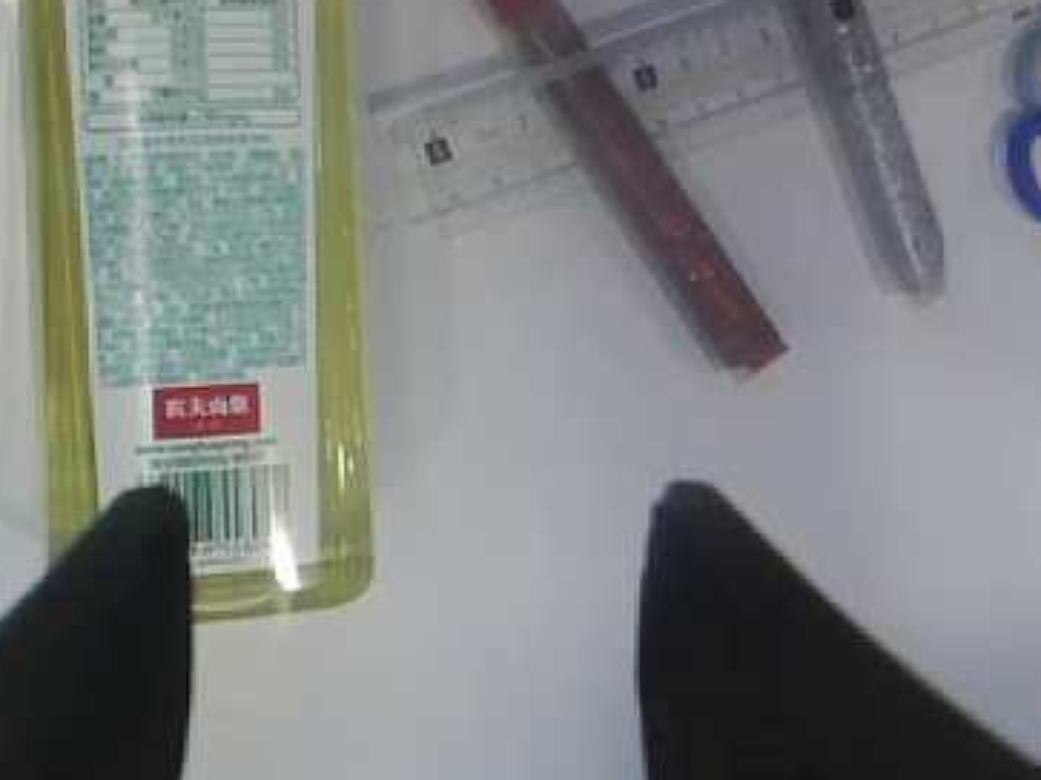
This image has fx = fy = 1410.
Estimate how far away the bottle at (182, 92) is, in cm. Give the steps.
Actual span ≈ 5.9 cm
Edge pixels: (26, 102), (355, 83)
Span in pixels = √((355 − 26)² + (102 − 83)²) = 330 px
Distance from the camera = focal length × actual span / span in pixels = 1410 × 5.9 / 330 = 25.2 cm
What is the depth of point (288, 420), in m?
0.247
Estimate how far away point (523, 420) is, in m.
0.319
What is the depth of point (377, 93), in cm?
31.5
